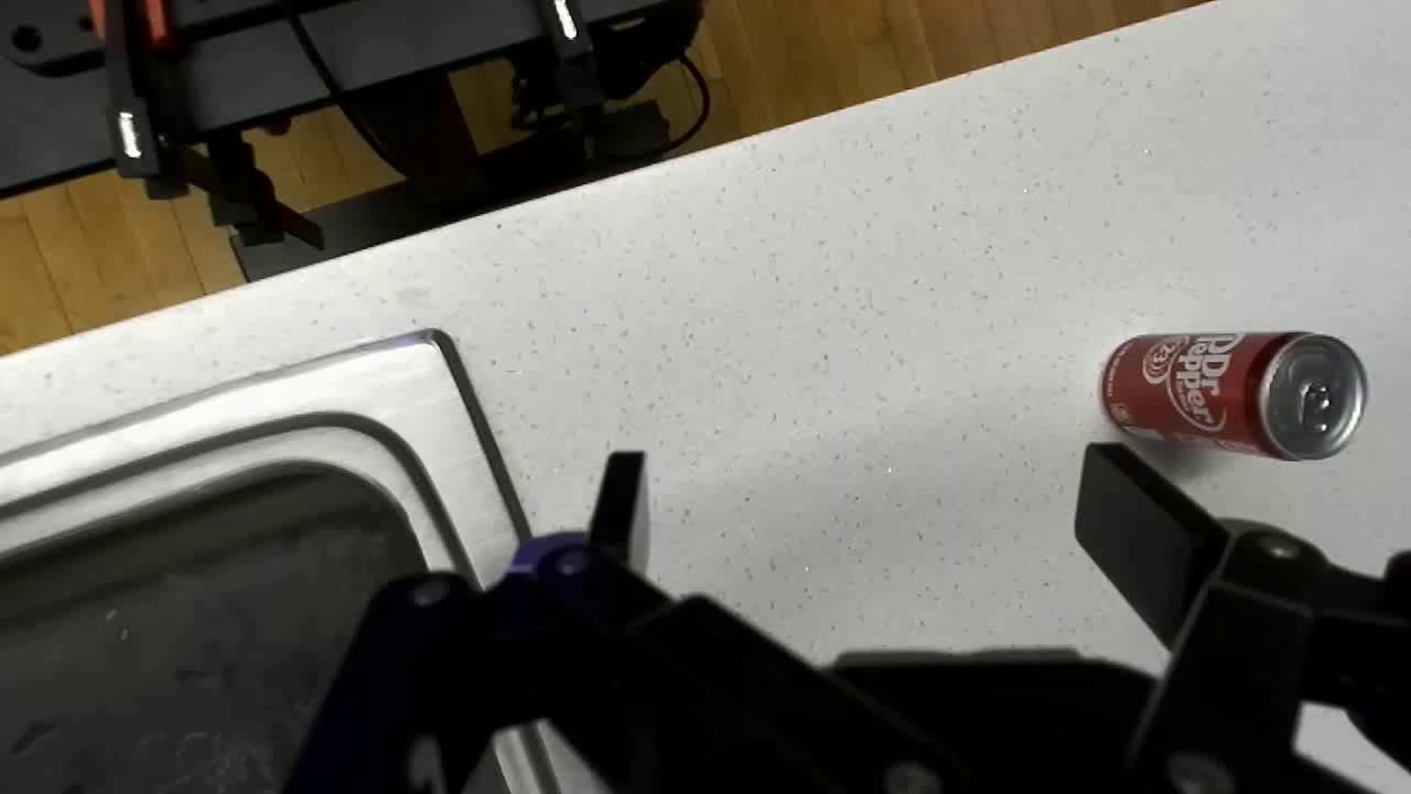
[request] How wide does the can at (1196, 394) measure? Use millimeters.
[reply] It measures about 56 mm.
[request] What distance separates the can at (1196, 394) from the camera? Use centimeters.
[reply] It's 38.6 cm away.
